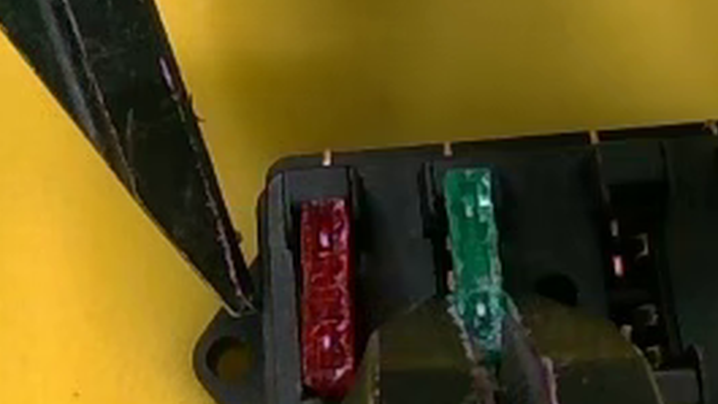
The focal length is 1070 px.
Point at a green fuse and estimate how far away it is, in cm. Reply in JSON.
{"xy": [480, 305], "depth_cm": 9.6}
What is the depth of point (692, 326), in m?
0.121
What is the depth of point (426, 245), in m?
0.122
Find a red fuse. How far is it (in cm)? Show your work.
Pixel: (323, 220)
Endpoints: (326, 201), (330, 396)
Apparent size = √((330 - 326)² + (396 - 201)²) = 195 px
Actual size ≈ 2.2 cm
Distance from the camera = focal length · actual size / apparent size = 1070 · 2.2 / 195 = 12.1 cm
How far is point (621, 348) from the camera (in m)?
0.079
